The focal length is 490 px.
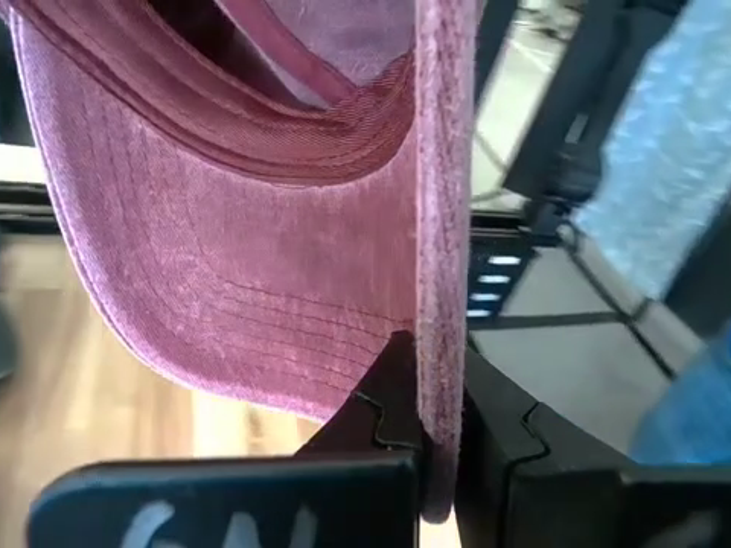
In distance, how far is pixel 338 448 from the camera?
6.2 cm

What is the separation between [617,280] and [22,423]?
8.133 ft

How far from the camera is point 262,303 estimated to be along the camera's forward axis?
17.8cm

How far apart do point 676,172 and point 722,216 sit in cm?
27.6

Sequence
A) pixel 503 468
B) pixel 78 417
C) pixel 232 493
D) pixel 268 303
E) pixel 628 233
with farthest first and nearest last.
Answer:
pixel 628 233 → pixel 78 417 → pixel 268 303 → pixel 503 468 → pixel 232 493

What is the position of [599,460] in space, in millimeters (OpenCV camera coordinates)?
(28, 22, 56)

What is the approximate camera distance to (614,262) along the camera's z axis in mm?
2425

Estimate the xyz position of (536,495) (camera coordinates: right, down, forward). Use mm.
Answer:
(19, 24, 52)

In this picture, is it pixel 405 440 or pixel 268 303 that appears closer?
pixel 405 440

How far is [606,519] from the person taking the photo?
0.04m

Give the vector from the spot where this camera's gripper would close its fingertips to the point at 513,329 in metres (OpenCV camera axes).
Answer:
(0.580, 0.203, 1.836)

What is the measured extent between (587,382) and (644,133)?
1.20 m

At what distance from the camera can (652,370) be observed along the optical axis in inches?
77.10

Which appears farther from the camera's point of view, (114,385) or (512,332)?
(512,332)

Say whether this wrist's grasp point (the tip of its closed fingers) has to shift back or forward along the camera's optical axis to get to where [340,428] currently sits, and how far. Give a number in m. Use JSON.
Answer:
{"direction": "back", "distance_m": 0.043}

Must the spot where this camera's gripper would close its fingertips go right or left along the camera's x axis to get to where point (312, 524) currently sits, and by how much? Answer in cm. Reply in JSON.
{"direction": "left", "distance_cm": 2.1}

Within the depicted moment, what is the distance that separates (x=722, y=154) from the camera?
1.89 meters

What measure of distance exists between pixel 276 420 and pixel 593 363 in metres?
1.75

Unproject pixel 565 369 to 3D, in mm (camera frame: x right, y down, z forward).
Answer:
(771, 366, 1842)

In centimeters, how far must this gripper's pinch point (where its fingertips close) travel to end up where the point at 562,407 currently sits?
177.9

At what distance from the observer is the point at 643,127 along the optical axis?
217.1 centimetres

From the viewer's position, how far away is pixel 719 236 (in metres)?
1.94

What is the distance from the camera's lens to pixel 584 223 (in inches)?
101.49

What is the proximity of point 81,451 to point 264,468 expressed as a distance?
1.528 feet

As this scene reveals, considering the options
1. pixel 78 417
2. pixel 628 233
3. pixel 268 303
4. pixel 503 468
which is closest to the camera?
pixel 503 468

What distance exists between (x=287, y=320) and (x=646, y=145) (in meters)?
2.47

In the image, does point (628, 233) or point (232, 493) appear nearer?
point (232, 493)
